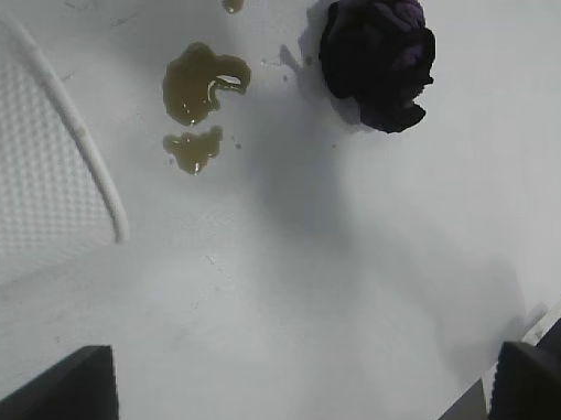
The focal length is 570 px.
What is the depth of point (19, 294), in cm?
25.6
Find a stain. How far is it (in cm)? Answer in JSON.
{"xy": [202, 72], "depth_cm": 28.2}
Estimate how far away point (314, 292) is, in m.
0.36
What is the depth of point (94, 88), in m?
0.25
